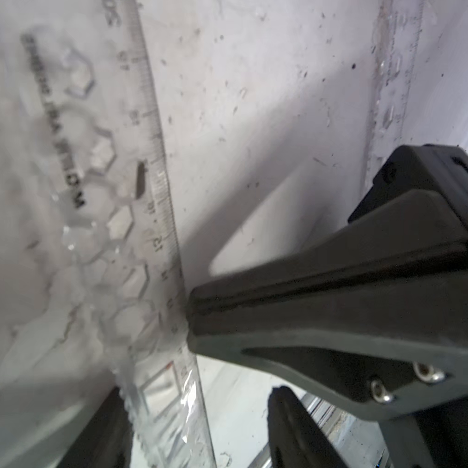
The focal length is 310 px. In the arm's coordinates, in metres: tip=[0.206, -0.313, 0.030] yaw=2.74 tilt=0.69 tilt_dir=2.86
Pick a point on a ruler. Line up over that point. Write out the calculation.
Ruler: pixel (59, 12)
Where the gripper would land: (174, 369)
Error right in the picture: about -0.023 m
Error up in the picture: about 0.095 m
Picture right, in the arm's axes = (cos(yaw), sin(yaw)) = (cos(2.74), sin(2.74)) = (-0.920, 0.391)
Picture up, in the arm's axes = (-sin(yaw), cos(yaw)) = (-0.391, -0.920)
Move = error right * picture right + error up * picture up = -0.023 * (-0.920, 0.391) + 0.095 * (-0.391, -0.920) = (-0.016, -0.096) m
New position = tip + move = (0.206, -0.313) + (-0.016, -0.096) = (0.190, -0.409) m
Distance to move = sqrt((-0.016)^2 + (-0.096)^2) = 0.097 m
Lined up before the move (within 0.02 m)? 0.097 >= 0.02, so no
